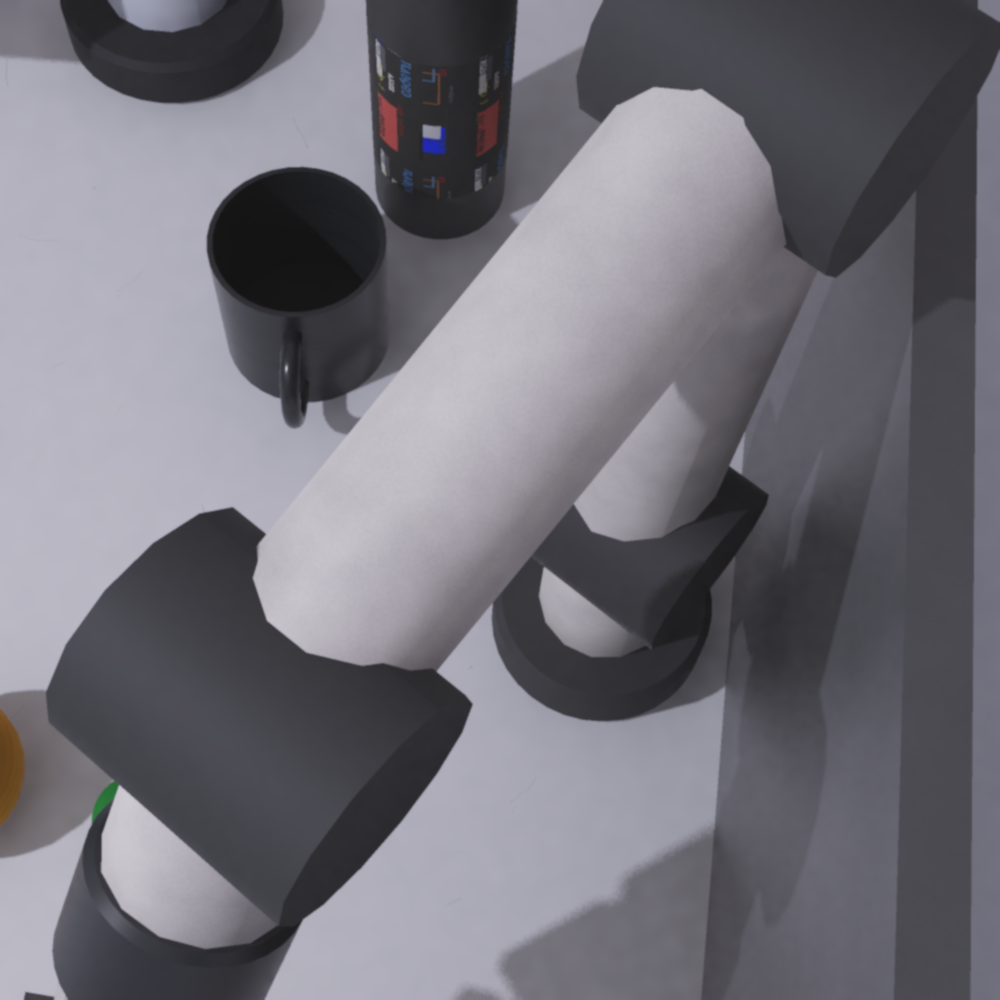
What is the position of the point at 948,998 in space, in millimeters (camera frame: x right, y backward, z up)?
(117, -413, -130)

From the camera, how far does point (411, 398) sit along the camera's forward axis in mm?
442

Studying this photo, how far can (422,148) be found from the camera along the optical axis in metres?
0.841

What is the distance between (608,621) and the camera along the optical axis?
2.399 feet

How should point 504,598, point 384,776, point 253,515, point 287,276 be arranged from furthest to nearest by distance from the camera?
point 287,276
point 253,515
point 504,598
point 384,776

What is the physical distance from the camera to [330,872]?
451mm

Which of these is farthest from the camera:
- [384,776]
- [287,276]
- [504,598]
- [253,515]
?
[287,276]

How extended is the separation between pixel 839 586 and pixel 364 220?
384 mm

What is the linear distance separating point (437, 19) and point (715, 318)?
0.358 m

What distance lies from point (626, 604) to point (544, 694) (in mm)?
133

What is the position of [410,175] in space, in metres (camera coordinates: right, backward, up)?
(-0.049, -0.866, 0.177)

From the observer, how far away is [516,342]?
0.434m

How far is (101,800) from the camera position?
737 millimetres

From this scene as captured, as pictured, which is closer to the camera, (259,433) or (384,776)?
(384,776)

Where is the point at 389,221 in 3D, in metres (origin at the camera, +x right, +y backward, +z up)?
(-0.064, -0.920, 0.162)

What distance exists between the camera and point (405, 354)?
0.883 m

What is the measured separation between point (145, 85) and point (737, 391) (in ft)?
1.691

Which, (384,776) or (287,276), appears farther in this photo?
(287,276)

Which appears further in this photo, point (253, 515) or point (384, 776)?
point (253, 515)

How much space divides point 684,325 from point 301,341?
390 mm

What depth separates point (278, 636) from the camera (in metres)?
0.433

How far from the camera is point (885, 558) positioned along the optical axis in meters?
0.491

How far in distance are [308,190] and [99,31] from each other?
7.60 inches
